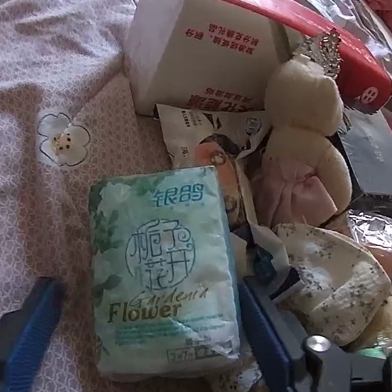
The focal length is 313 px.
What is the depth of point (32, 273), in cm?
11.4
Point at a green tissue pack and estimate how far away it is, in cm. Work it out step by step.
Pixel: (161, 276)
Endpoints: (92, 281), (237, 268)
Size in pixels = sqrt((237 - 92)**2 + (281 - 268)**2) = 146 px
Physical size ~ 5.2 cm
Depth = focal length * physical size / size in pixels = 313 * 5.2 / 146 = 11.1 cm
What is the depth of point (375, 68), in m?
0.160
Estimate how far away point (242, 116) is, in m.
0.169
